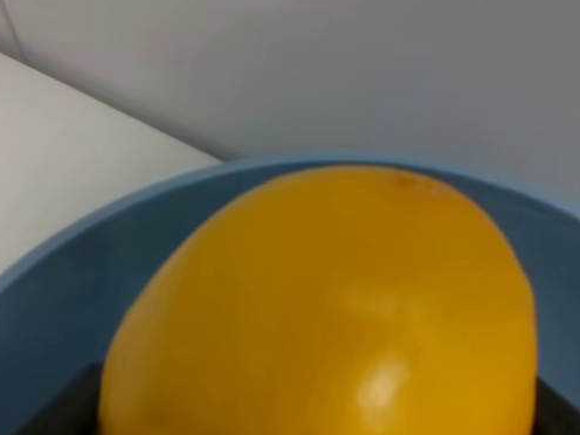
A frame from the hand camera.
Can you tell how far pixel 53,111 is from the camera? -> Pixel 53,111 lies at roughly 321 mm from the camera.
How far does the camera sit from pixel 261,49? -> The photo places pixel 261,49 at a depth of 257 mm.
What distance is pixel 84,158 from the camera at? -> Pixel 84,158 has a depth from the camera of 307 mm.
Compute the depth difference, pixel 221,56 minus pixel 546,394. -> Pixel 221,56 is more remote from the camera than pixel 546,394 by 157 mm.
